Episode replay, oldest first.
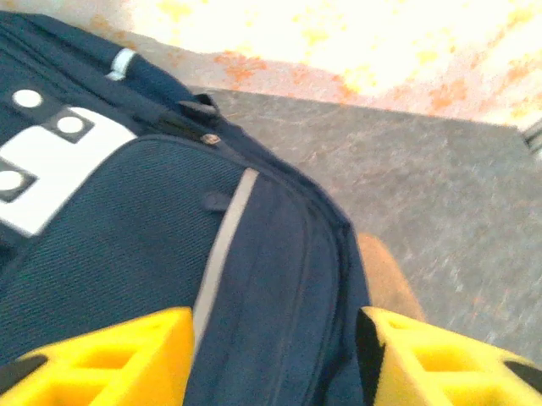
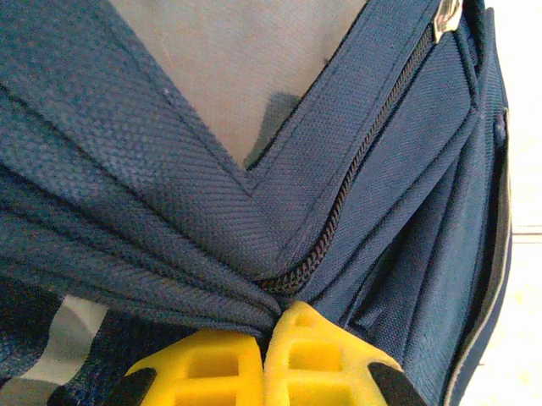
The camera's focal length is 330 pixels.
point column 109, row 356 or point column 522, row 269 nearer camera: Point column 109, row 356
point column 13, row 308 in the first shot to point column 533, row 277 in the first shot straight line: 0.496 meters
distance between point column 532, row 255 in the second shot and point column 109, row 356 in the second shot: 0.816 meters
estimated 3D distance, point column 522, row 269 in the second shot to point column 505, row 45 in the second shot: 0.484 meters
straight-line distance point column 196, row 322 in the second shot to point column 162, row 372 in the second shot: 0.011 meters
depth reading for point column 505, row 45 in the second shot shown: 0.377 meters
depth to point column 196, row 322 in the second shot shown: 0.068 meters
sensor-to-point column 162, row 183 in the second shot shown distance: 0.062 meters
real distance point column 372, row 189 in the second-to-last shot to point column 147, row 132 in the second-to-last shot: 0.248 meters
